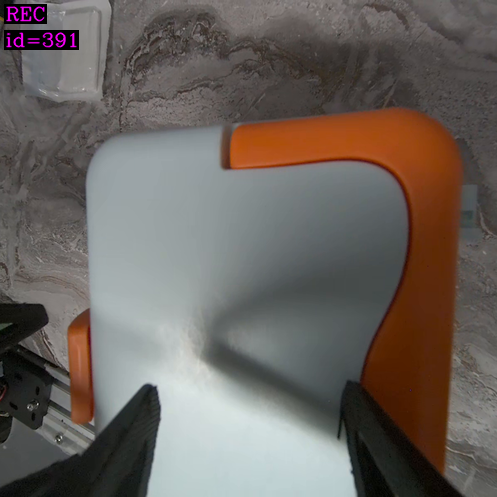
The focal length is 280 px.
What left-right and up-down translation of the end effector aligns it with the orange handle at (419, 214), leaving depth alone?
5.0 cm to the right; 5.7 cm up
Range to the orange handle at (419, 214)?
about 8.5 cm
